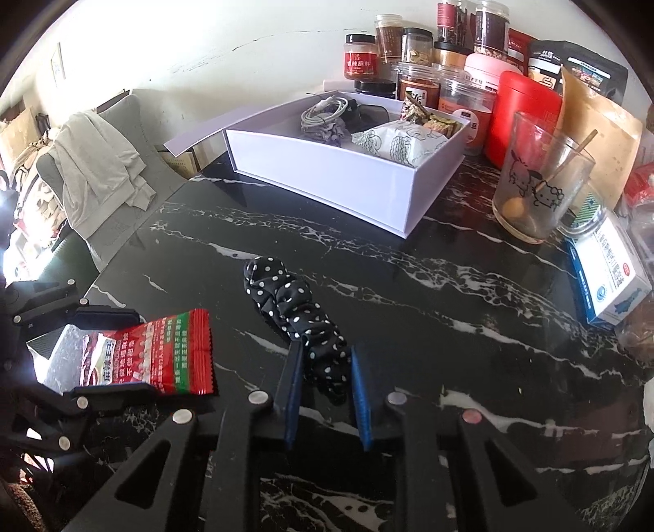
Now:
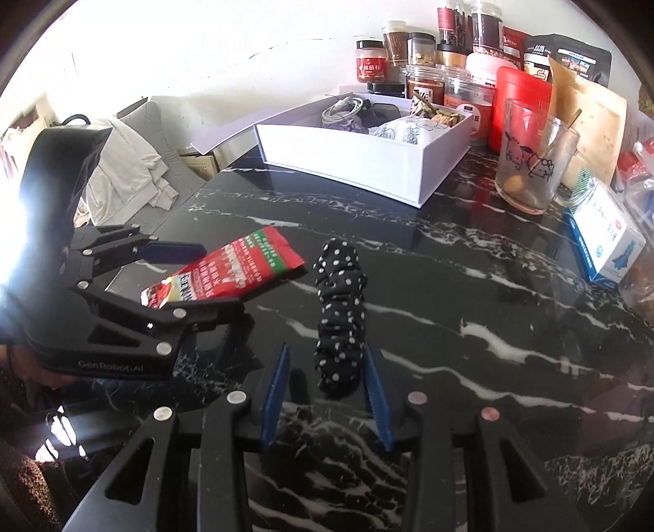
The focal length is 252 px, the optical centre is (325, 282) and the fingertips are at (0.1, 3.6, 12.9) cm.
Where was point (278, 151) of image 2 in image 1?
[248, 160]
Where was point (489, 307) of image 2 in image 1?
[476, 370]
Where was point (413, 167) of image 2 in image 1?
[400, 192]
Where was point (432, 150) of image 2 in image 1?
[424, 172]
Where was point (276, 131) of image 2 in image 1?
[246, 138]
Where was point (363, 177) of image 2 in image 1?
[342, 198]
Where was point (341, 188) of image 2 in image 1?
[316, 209]
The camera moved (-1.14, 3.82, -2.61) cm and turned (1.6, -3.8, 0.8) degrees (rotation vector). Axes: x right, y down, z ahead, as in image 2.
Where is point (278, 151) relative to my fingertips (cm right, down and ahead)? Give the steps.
Same point in image 1: (248, 160)
Lens distortion: too large to triangulate
Estimated depth ~ 28.7 cm
Right of the camera ~ -6.0 cm
Down from the camera ~ -16.8 cm
From the fingertips = (right, down, depth) - fingertips = (-6.0, -16.8, 28.7) - (0.1, 3.6, 12.9) = (-6.1, -20.4, 15.8) cm
Would the fingertips close on that exact spot? no
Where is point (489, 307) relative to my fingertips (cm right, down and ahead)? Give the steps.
Same point in image 1: (476, 370)
Lens distortion: too large to triangulate
Estimated depth ~ 14.4 cm
Right of the camera ~ 11.2 cm
Down from the camera ~ 1.7 cm
From the fingertips = (right, down, depth) - fingertips = (11.2, 1.7, 14.4) - (0.1, 3.6, 12.9) = (11.1, -1.9, 1.5) cm
Would the fingertips close on that exact spot? no
